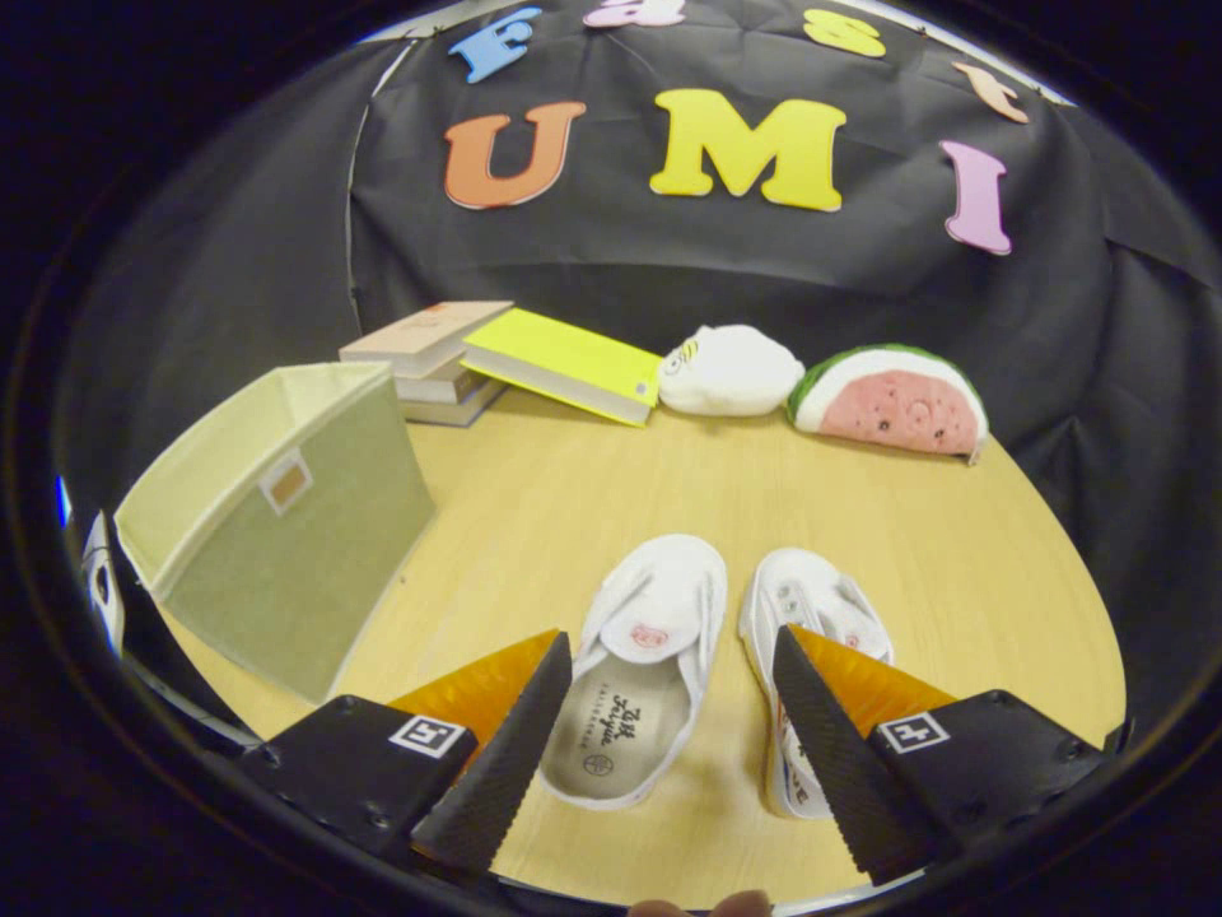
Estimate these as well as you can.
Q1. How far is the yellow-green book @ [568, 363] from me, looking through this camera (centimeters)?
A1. The depth is 49.9 centimeters.

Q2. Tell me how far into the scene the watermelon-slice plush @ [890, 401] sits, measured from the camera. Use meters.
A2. 0.456 meters.

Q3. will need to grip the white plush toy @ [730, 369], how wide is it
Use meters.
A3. I'd put it at 0.197 meters.

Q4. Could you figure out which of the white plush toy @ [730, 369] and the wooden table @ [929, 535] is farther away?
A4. the white plush toy

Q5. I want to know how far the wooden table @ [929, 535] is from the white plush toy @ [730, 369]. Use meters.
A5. Approximately 0.326 meters.

